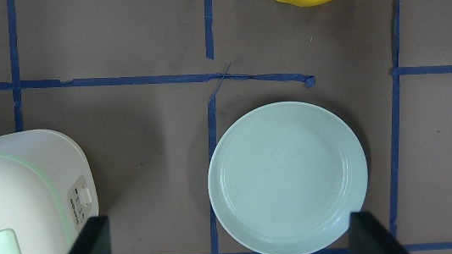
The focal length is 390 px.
How far off are the gripper fingertips from the white rice cooker, in mm?
235
